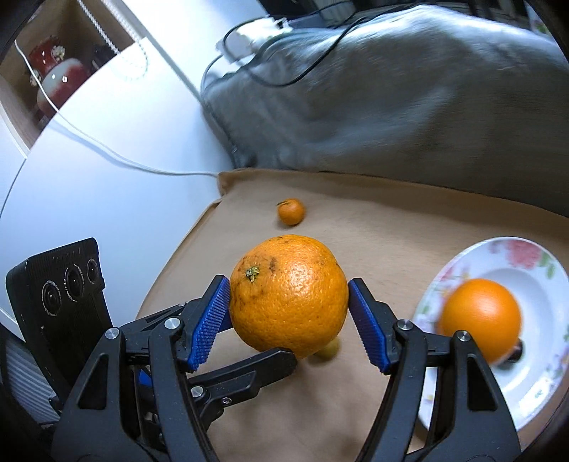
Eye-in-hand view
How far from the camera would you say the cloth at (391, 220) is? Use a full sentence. From the lens, the cloth at (391, 220) is about 23.0 cm away.
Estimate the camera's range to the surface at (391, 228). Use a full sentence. The surface at (391, 228) lies at roughly 22.5 cm from the camera.
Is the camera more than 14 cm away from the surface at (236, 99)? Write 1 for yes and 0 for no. 1
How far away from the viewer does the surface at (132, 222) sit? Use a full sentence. The camera depth at the surface at (132, 222) is 32.7 cm.
